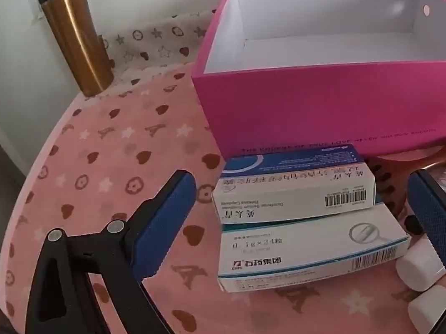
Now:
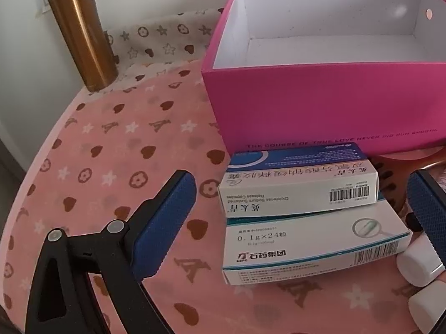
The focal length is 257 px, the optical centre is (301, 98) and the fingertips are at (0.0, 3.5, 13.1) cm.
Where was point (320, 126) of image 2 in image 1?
[319, 130]
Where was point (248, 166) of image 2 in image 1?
[242, 171]
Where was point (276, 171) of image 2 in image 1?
[271, 176]
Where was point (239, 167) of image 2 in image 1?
[233, 172]
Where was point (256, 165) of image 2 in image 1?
[251, 170]
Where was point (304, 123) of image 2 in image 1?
[303, 127]
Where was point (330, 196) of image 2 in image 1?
[326, 201]
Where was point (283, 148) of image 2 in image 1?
[279, 152]
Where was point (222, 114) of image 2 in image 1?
[215, 119]
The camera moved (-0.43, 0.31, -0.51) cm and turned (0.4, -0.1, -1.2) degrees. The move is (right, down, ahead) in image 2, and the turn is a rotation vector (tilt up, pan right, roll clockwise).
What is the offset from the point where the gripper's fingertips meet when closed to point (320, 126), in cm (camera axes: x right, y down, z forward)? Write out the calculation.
In image 1: (319, 130)
Lens distortion: small
Corrected for the turn = (319, 130) rotated by (-0.4, 0.1, 1.2) degrees = (319, 132)
Parallax in y = 132 - 126 = 6 px, too small to triangulate
Estimated depth ≈ 19.9 cm
Right of the camera = (x - centre x) × depth / focal length = (320 - 301) × 19.9 / 257 = 1.5 cm
Down from the camera = (y - centre y) × depth / focal length = (126 - 98) × 19.9 / 257 = 2.2 cm
From the fingertips = (right, down, depth) - fingertips = (1.5, 2.2, 19.9) - (0.0, 3.5, 13.1) = (1.5, -1.3, 6.8) cm
Between the fingers? no
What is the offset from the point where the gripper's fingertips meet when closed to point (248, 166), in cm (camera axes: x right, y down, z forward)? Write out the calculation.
In image 1: (242, 171)
Lens distortion: small
Corrected for the turn = (242, 171) rotated by (-0.4, 0.1, 1.2) degrees = (241, 172)
Parallax in x = 241 - 248 = -7 px, too small to triangulate
Estimated depth ≈ 18.6 cm
Right of the camera ≈ -4.0 cm
Down from the camera ≈ 5.2 cm
From the fingertips = (right, down, depth) - fingertips = (-4.0, 5.2, 18.6) - (0.0, 3.5, 13.1) = (-4.0, 1.7, 5.5) cm
Between the fingers? no
